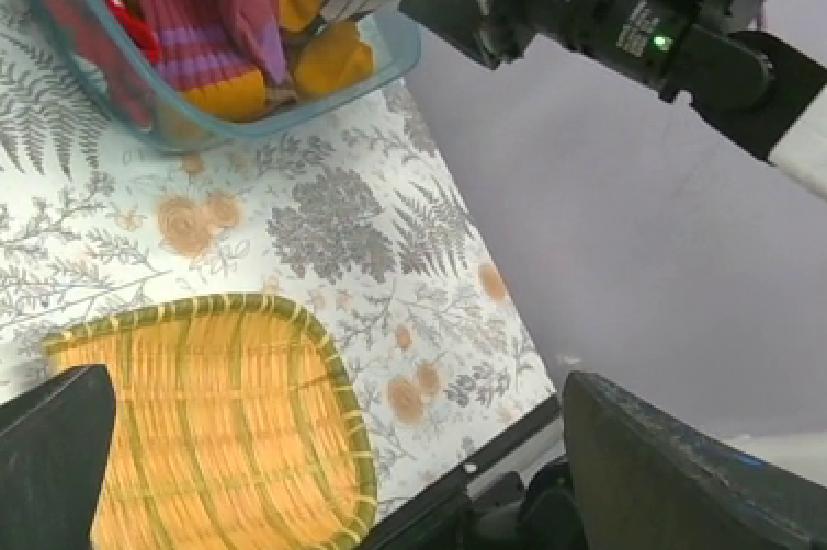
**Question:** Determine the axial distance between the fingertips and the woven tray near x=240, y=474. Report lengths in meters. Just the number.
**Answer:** 0.158

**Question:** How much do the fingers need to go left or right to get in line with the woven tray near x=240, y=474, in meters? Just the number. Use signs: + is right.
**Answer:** -0.060

